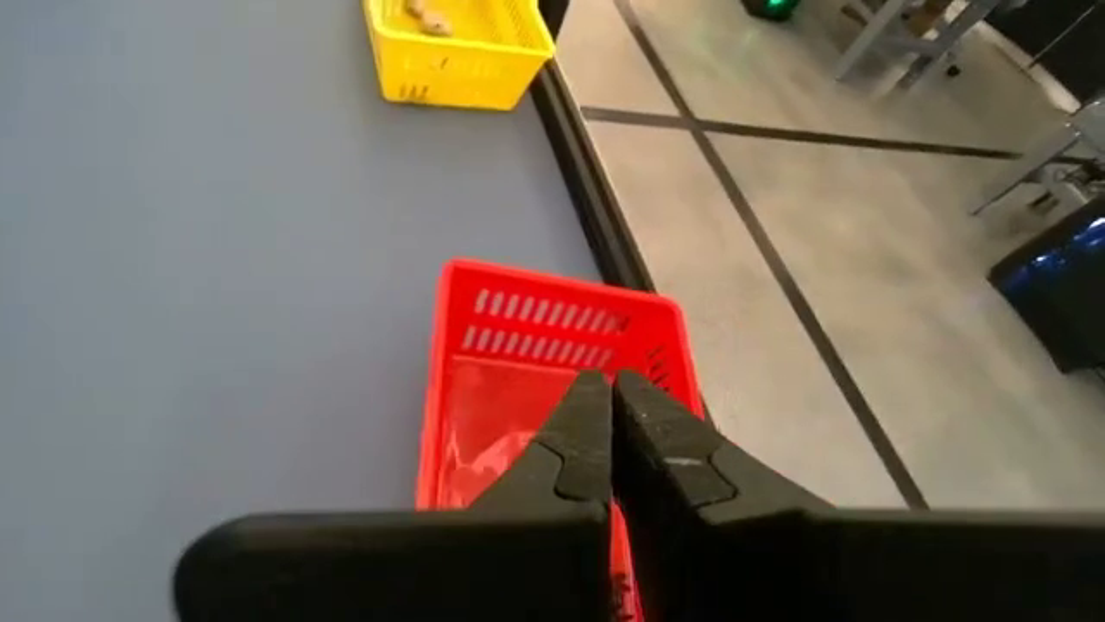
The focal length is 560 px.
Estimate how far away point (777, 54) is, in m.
2.652
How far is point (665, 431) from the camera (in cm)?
7.8
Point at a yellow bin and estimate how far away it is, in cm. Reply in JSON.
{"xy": [470, 69], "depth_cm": 35.4}
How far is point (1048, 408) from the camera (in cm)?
178.3
